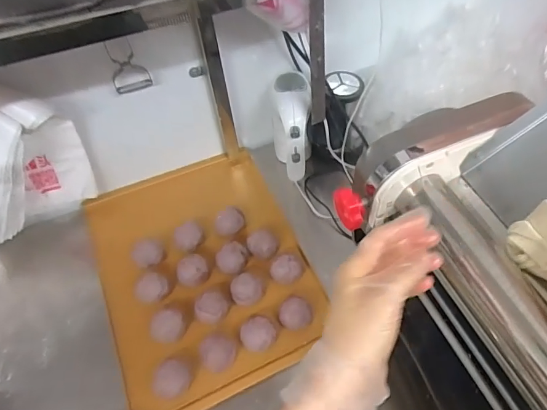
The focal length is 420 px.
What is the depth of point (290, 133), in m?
0.767
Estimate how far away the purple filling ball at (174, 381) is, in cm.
60.3
